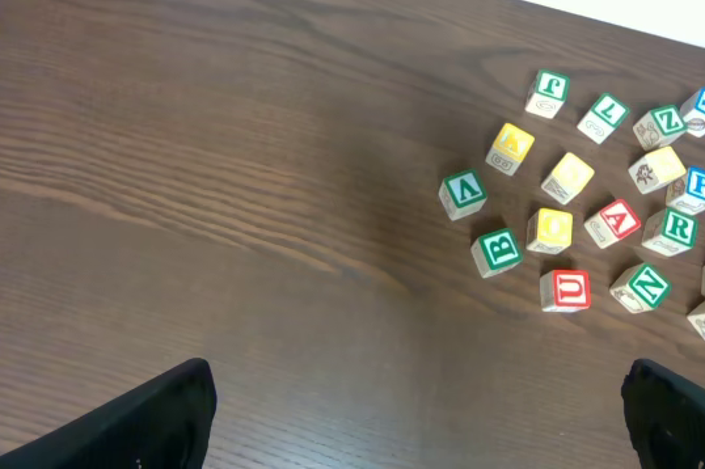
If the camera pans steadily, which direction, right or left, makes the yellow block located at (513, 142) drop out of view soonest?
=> Left.
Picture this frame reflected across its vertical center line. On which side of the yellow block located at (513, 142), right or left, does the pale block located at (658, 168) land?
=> Left.
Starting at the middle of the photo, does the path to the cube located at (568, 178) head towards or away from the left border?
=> Away from.
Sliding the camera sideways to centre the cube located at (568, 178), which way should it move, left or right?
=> Right.
